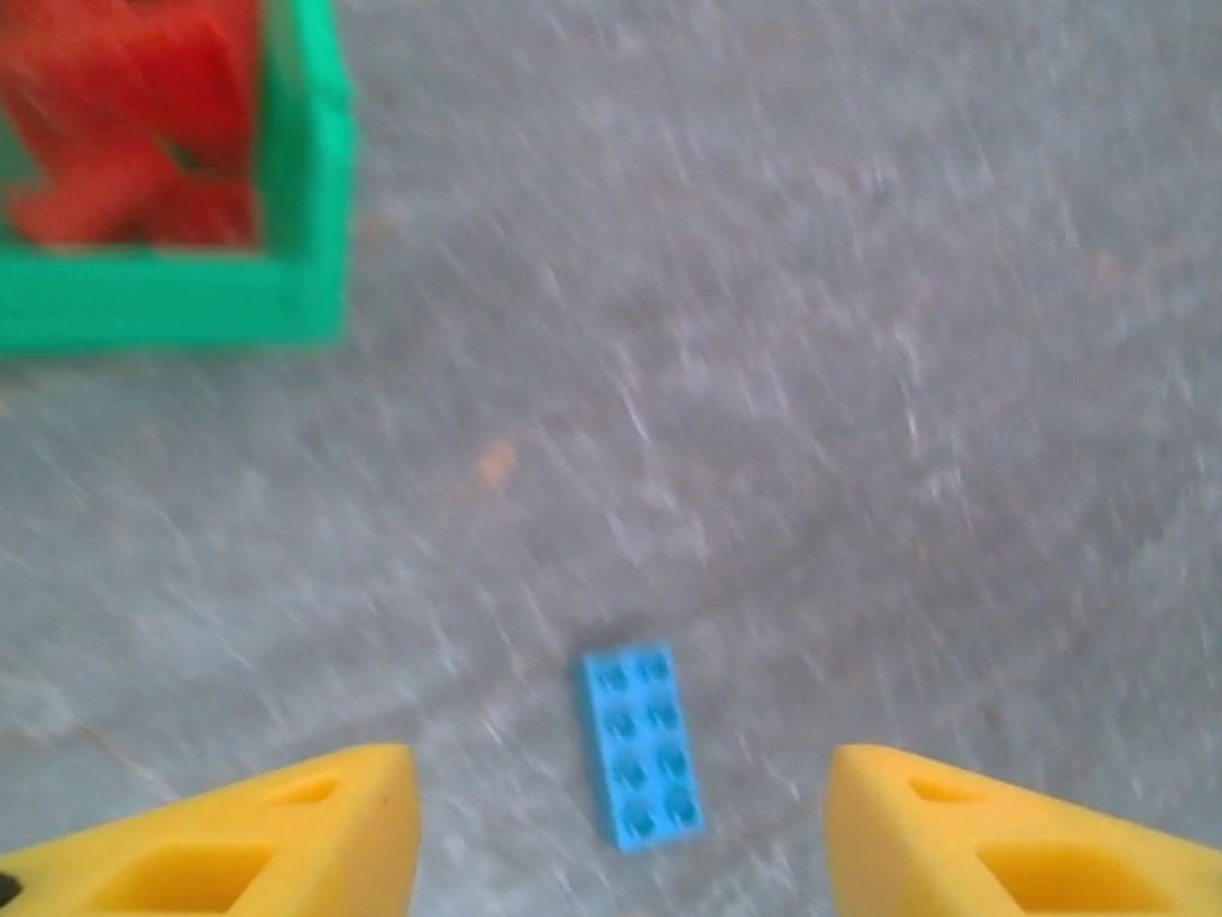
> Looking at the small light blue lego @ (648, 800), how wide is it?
34 mm.
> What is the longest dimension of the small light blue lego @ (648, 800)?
65 mm.
